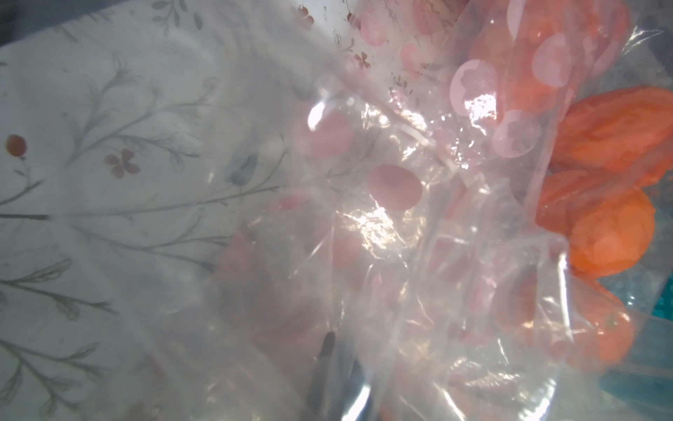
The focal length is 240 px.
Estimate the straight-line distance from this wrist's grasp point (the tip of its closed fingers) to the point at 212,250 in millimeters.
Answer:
72

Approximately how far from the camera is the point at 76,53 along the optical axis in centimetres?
10.3

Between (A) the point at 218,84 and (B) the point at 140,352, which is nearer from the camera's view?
(B) the point at 140,352

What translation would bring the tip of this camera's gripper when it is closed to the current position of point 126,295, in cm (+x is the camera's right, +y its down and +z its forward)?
(-9.1, -1.6, 0.6)

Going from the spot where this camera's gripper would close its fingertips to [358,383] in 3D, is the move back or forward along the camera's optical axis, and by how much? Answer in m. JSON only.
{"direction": "back", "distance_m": 0.027}

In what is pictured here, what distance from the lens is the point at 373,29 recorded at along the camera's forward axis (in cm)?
16.8

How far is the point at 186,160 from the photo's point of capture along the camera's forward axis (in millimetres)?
115

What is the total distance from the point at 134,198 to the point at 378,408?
0.16 metres

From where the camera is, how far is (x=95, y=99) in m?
0.10

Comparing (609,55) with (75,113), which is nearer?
(75,113)

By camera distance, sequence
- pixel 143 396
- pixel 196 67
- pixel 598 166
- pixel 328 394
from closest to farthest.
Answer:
pixel 328 394 < pixel 143 396 < pixel 196 67 < pixel 598 166

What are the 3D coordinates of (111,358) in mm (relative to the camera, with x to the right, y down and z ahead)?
(-93, 57, 97)

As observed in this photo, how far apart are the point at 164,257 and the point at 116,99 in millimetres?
71

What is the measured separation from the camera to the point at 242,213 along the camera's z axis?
123 mm

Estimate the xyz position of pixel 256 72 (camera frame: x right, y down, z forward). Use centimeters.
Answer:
(-4.5, -7.2, 13.3)

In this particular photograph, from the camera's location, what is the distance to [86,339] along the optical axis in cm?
9.5

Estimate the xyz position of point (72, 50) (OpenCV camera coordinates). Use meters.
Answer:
(-0.115, -0.065, 0.102)

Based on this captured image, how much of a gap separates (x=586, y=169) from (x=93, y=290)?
30.6cm

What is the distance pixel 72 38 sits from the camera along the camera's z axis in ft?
0.34

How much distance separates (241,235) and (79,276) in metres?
0.06

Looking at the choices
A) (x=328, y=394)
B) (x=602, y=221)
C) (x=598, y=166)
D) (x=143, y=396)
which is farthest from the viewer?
(x=598, y=166)

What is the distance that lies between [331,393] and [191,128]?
0.403 ft

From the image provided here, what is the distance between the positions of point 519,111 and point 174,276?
8.35 inches

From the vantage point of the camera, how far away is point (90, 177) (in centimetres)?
10.1

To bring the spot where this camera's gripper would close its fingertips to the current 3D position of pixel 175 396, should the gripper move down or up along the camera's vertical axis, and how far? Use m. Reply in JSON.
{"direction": "down", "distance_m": 0.027}

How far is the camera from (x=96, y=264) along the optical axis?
9.9 cm
